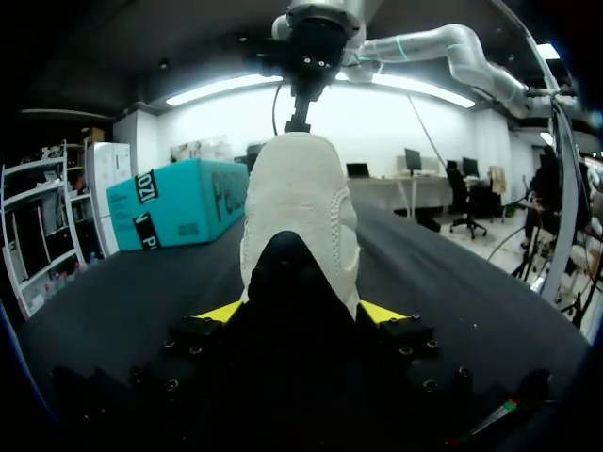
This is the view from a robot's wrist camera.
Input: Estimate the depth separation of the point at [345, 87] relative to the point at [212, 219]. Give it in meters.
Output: 2.36 m.
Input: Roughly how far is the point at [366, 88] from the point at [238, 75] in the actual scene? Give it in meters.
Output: 2.16 m.
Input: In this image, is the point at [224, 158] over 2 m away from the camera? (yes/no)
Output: Yes.
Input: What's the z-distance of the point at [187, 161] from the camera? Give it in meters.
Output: 0.29 m.
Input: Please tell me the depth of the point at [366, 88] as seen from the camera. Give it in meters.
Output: 2.72 m.
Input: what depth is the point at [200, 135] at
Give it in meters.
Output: 2.85 m.
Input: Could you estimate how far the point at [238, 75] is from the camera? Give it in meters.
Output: 2.17 m.
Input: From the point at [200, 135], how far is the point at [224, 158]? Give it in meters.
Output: 0.79 m.
